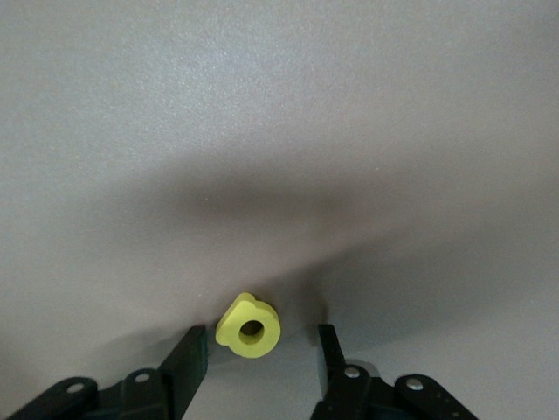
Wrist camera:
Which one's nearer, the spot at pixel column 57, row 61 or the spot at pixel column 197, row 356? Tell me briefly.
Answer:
The spot at pixel column 57, row 61 is the nearer one.
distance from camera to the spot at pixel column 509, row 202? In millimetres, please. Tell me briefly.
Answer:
151 millimeters or so.
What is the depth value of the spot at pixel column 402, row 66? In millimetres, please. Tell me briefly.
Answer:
135 millimeters, roughly.
